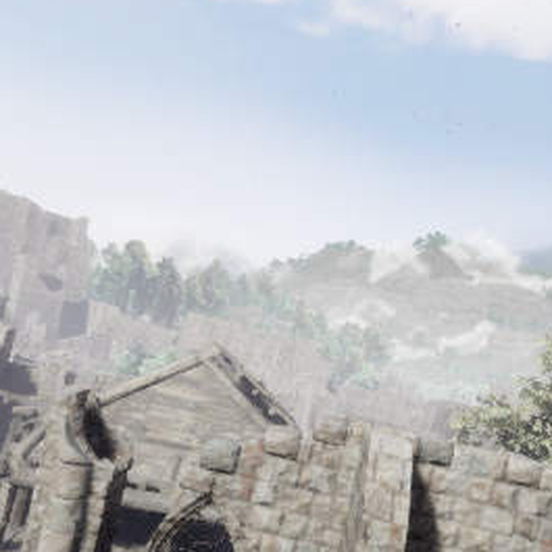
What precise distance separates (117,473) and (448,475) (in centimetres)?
619

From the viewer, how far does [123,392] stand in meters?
20.4

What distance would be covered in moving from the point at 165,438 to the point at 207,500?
29.0 feet

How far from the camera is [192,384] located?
20623 mm

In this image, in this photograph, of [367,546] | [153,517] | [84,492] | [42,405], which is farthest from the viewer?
[42,405]

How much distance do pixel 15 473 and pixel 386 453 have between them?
38.5ft

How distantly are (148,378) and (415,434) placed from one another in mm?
10750

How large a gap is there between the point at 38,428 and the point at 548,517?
47.7 feet

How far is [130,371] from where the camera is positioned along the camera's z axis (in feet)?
171

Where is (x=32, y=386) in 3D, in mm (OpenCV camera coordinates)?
(-13516, 6555, 36958)

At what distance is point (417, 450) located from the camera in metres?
11.9

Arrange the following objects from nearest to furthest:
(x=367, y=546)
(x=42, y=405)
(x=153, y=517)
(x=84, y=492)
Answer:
1. (x=367, y=546)
2. (x=84, y=492)
3. (x=153, y=517)
4. (x=42, y=405)

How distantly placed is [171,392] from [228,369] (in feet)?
30.6

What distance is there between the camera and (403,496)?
9.81 meters

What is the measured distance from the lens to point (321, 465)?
39.1 feet

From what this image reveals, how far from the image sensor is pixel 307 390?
61.7 meters

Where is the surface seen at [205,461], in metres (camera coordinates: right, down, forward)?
(-1.29, 3.53, 11.92)

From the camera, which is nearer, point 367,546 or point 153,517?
point 367,546

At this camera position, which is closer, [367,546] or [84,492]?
[367,546]

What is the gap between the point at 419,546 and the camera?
11.7 m

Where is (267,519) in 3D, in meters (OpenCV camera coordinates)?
(-0.15, 4.63, 11.82)

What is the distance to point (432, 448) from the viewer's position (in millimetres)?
11830
